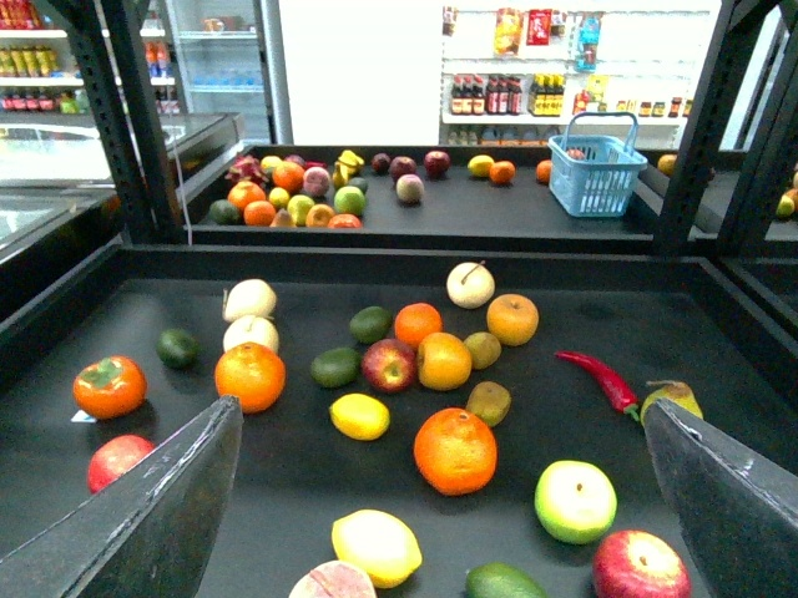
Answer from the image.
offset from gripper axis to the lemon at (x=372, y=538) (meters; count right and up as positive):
(-0.035, -0.378)
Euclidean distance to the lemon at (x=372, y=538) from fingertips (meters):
0.446
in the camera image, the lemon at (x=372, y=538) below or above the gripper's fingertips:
below
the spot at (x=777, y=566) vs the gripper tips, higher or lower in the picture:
lower
